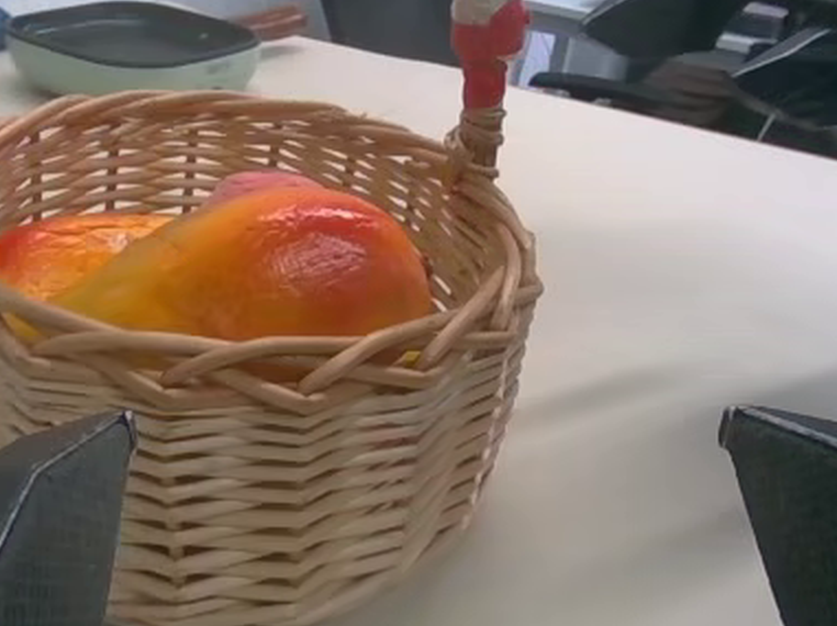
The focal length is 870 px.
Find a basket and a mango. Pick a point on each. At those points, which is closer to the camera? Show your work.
Basket: pixel (304, 468), depth ≈ 21.9 cm
Mango: pixel (291, 260), depth ≈ 24.9 cm
Comparison: 21.9 < 24.9
Answer: basket
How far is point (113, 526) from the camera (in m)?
0.10
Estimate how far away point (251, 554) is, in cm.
23.1
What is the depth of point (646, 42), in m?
0.33
